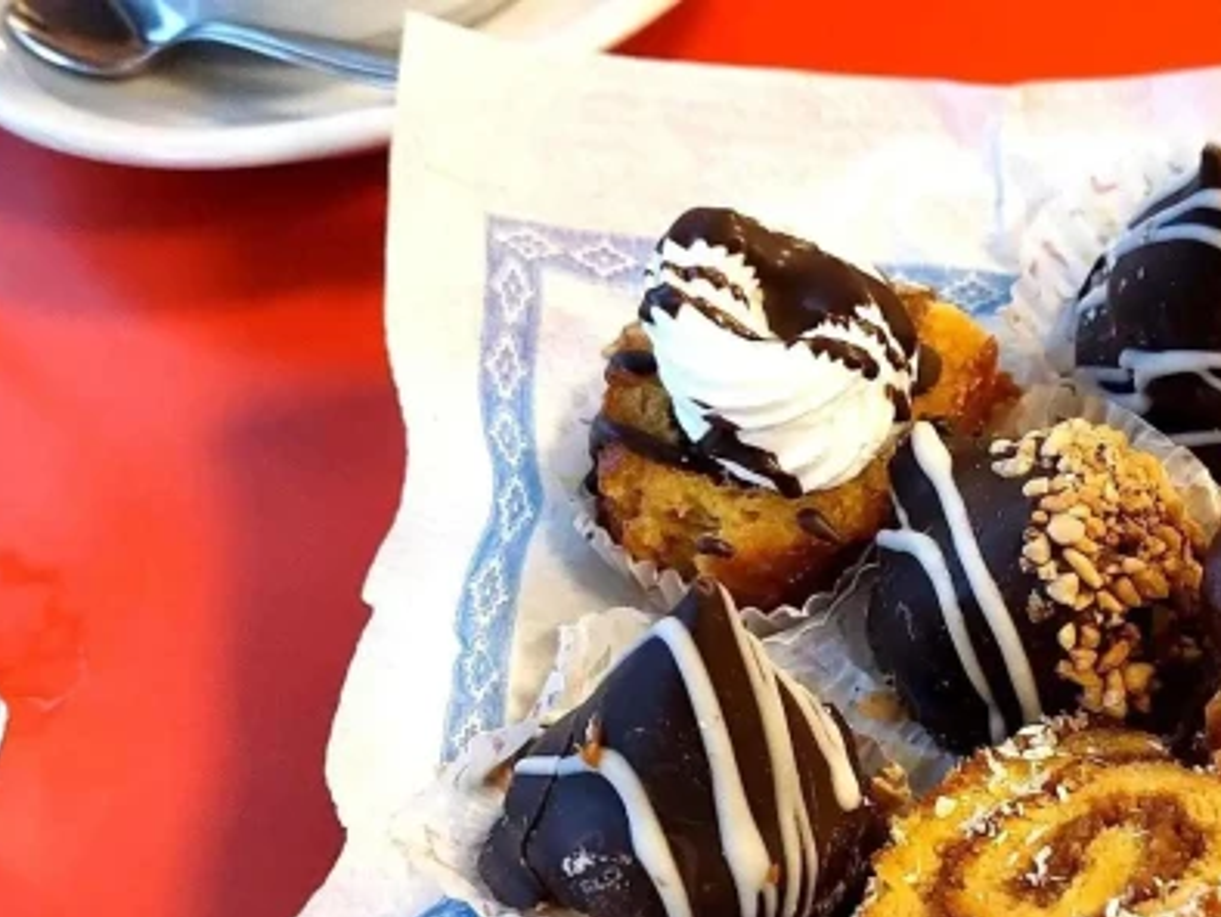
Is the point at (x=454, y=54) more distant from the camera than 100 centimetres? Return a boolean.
False

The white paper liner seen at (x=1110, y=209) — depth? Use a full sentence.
Seen from the camera, the white paper liner seen at (x=1110, y=209) lies at a depth of 42.4 centimetres.

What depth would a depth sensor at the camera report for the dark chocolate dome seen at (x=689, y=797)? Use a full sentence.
Measured from the camera, the dark chocolate dome seen at (x=689, y=797) is 33.1 centimetres away.

